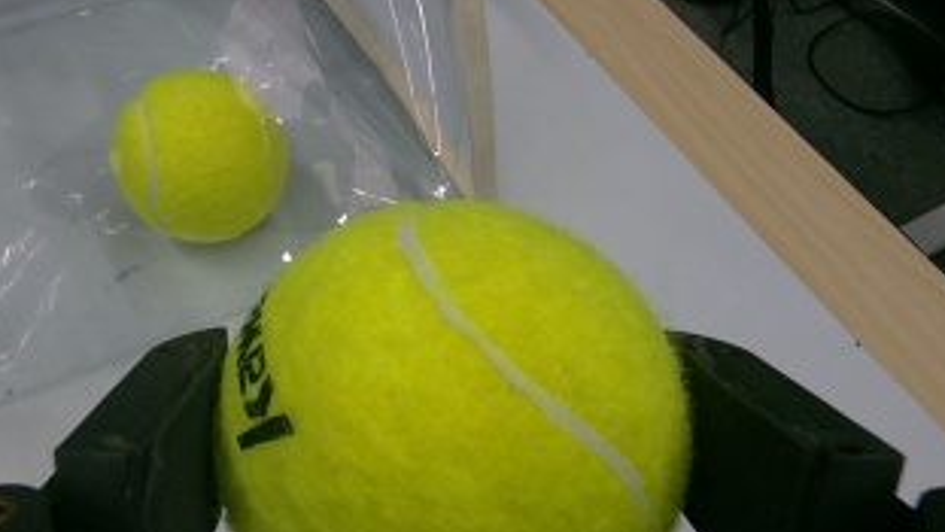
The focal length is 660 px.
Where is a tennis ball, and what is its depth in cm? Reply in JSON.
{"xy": [454, 448], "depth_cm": 6.9}
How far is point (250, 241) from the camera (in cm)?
28.7
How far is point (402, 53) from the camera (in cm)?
33.8
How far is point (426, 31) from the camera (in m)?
0.343
